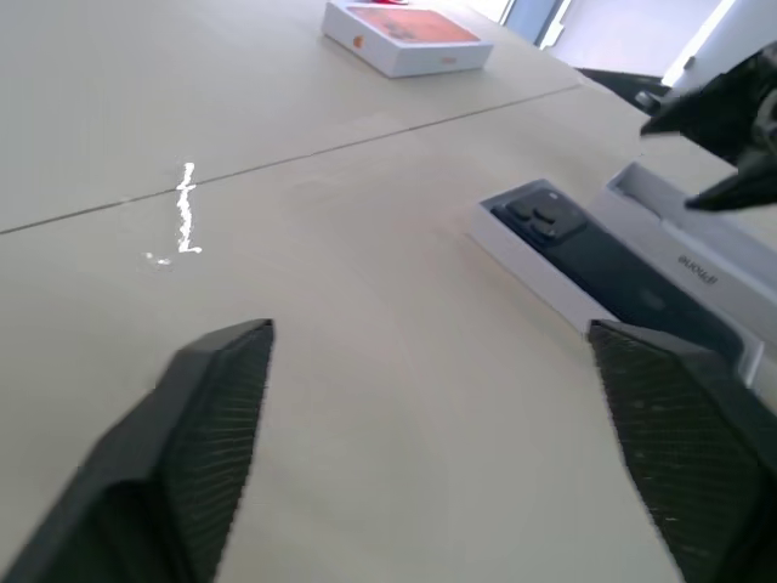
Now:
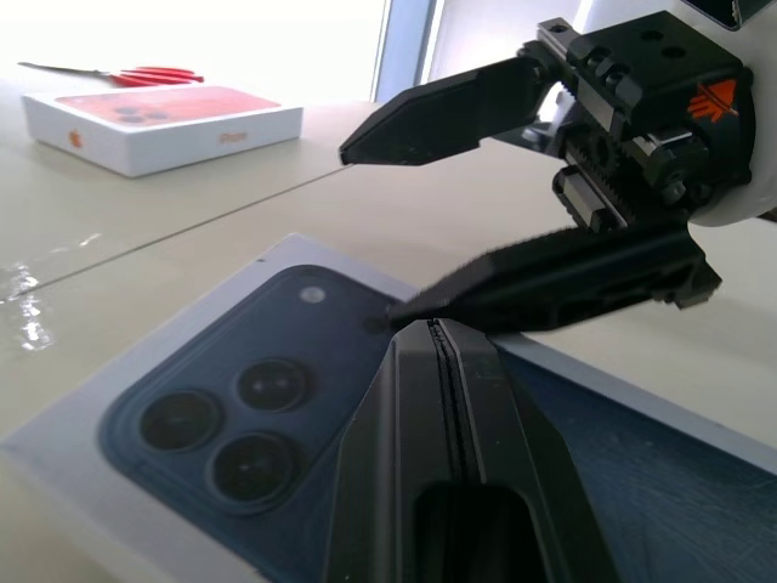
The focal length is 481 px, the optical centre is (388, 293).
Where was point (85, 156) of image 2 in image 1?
[361, 54]
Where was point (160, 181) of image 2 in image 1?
[406, 84]
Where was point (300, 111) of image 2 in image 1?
[491, 47]
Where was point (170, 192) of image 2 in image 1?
[413, 94]
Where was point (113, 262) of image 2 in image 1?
[400, 134]
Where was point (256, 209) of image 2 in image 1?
[466, 120]
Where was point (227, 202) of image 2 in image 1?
[448, 110]
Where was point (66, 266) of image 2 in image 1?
[378, 130]
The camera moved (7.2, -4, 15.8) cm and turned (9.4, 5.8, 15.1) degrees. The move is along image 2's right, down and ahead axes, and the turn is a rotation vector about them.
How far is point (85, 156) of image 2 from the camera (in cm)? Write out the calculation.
In image 1: (361, 54)
Lens distortion: small
Without the rotation = (361, 54) rotated by (-9.4, -5.8, -15.1) degrees = (267, 162)
Disparity in x = 267 - 85 = 182 px
Pixels from centre = 267 - 388 = -121 px
Depth = (focal length * move right - pixels from centre * move ahead) / disparity = (481 * 7.2 - (-121) * 15.8) / 182 = (3463.2 - (-1911.8)) / 182 = 5375 / 182 = 29.5 cm
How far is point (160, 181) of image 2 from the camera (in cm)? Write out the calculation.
In image 1: (406, 84)
Lens distortion: small
Without the rotation = (406, 84) rotated by (-9.4, -5.8, -15.1) degrees = (316, 179)
Disparity in x = 316 - 160 = 156 px
Pixels from centre = 316 - 388 = -72 px
Depth = (focal length * move right - pixels from centre * move ahead) / disparity = (481 * 7.2 - (-72) * 15.8) / 156 = (3463.2 - (-1137.6)) / 156 = 4600.8 / 156 = 29.5 cm
